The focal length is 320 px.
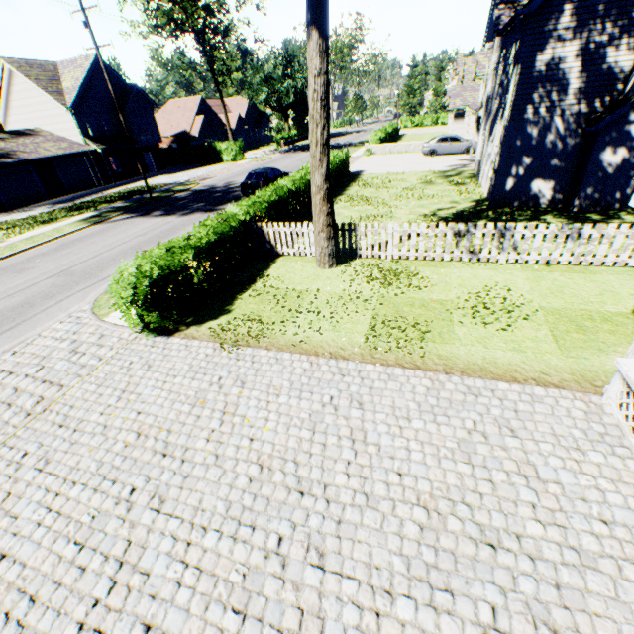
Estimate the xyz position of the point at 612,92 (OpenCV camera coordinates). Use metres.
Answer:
(10.95, -8.31, 11.74)

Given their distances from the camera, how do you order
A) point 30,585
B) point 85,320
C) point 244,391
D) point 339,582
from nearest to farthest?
point 339,582 < point 30,585 < point 244,391 < point 85,320

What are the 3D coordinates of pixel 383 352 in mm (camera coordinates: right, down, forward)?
(1495, 786, 7086)

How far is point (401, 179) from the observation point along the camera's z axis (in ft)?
72.7

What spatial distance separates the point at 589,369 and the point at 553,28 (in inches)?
506

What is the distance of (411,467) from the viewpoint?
4.81m

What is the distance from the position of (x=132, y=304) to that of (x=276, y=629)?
7018mm

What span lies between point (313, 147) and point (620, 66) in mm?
11891

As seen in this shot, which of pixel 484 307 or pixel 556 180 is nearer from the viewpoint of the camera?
pixel 484 307

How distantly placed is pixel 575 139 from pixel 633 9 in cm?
379

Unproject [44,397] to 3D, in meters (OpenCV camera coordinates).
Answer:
(-5.92, 1.75, 6.88)

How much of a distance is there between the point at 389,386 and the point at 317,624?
3.68 metres

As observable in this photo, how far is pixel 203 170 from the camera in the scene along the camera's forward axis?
120 feet

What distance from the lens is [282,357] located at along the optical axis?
23.9 feet

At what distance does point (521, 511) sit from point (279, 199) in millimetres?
13524

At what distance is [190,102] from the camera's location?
151ft

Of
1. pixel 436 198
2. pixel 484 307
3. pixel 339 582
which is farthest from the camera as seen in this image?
pixel 436 198

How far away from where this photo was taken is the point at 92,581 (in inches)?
156

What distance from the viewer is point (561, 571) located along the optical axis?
3623 mm

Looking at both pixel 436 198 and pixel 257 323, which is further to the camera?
pixel 436 198

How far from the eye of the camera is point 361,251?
11.3 meters

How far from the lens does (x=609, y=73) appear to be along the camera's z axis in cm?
1151

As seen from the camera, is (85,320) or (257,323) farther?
(85,320)
